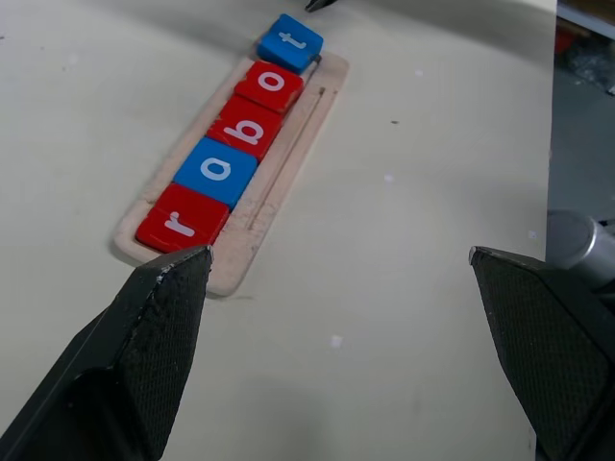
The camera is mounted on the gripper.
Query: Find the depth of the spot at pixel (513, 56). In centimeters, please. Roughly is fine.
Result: 28 centimeters
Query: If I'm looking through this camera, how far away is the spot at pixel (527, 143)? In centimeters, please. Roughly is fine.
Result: 24 centimeters
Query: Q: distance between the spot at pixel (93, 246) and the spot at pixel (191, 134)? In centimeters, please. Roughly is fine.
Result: 7 centimeters
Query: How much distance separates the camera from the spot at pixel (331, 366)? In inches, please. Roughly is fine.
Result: 6 inches
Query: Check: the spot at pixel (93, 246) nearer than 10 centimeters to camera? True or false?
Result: false
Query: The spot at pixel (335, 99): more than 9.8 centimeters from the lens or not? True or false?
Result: true
